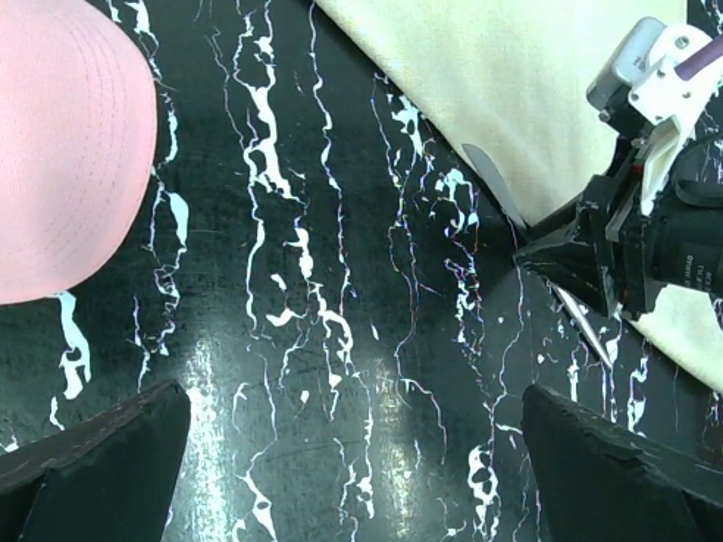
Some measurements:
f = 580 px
**Along the gripper's pointing direction, would the cloth @ (x=497, y=49) lie beyond a 600 mm advance? Reply YES or NO.**
NO

**how much distance between gripper fingers and the pink cap @ (x=27, y=96)
Use mm.**
roughly 184 mm

**For alignment with the cloth @ (x=497, y=49), would you move the gripper left or right?**
right

